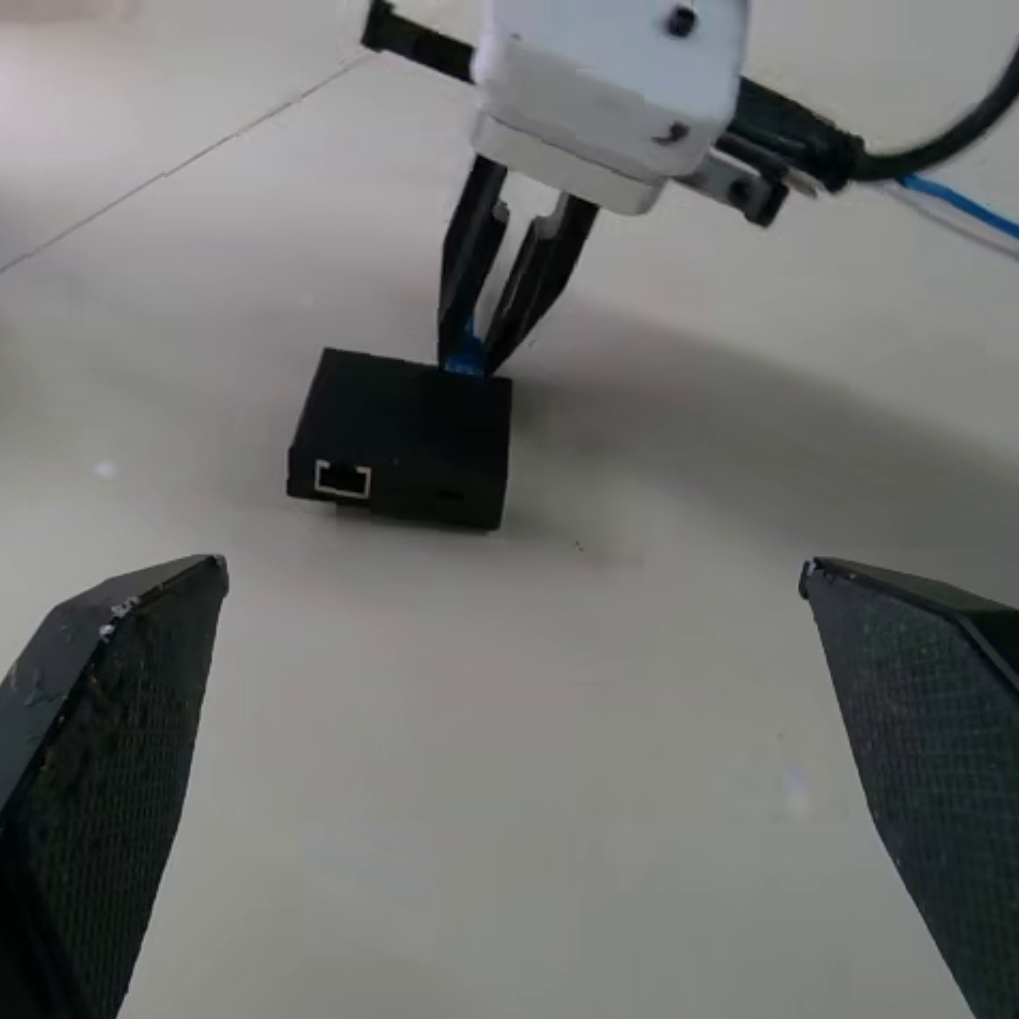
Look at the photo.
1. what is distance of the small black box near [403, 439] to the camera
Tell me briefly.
The range from the camera to the small black box near [403, 439] is 20.8 centimetres.
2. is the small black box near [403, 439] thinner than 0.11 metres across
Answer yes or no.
Yes
